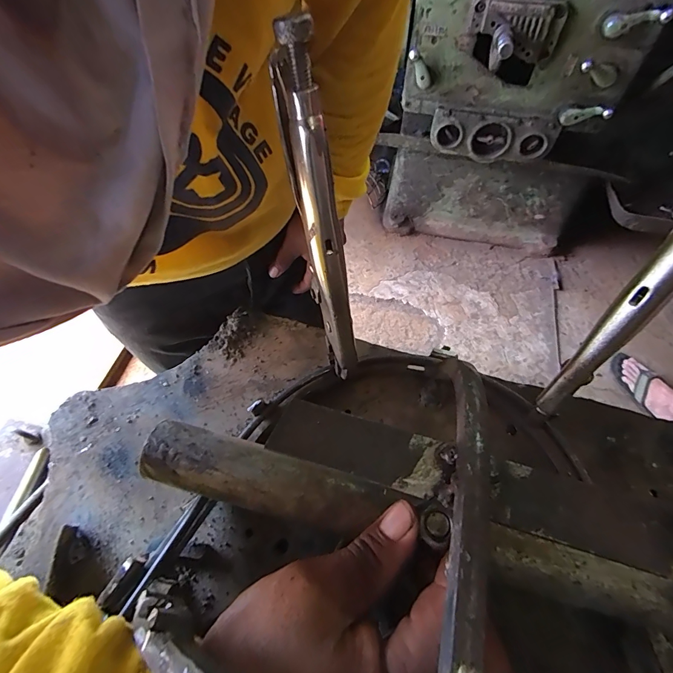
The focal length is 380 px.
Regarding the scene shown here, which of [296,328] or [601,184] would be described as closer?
[296,328]

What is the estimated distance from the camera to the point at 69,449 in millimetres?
241

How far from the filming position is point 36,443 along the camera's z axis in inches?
21.46

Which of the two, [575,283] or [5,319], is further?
[575,283]

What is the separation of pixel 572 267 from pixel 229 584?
1.57 meters

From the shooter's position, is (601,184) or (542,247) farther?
(542,247)

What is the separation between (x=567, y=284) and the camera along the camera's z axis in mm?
1376

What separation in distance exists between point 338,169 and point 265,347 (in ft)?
0.80

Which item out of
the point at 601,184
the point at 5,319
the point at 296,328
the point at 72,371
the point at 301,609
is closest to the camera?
the point at 301,609

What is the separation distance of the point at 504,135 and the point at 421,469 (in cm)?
121.4

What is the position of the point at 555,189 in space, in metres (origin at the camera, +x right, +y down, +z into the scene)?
(0.758, -0.511, 1.315)

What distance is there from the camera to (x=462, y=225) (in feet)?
4.87

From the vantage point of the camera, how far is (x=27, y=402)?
1.958ft

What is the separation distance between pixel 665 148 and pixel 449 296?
35.73 inches

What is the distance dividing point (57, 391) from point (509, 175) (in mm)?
1416

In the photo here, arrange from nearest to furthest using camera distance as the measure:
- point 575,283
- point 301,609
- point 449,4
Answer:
point 301,609
point 449,4
point 575,283

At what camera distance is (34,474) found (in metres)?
0.51

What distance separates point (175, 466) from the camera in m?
0.19

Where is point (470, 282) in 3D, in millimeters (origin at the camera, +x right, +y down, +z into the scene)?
(491, -196, 1390)

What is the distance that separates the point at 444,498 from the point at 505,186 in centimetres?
143.8

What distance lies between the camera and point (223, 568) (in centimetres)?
21.2

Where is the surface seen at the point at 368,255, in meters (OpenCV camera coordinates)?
(0.123, -0.314, 1.464)

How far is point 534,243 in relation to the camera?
4.709 feet
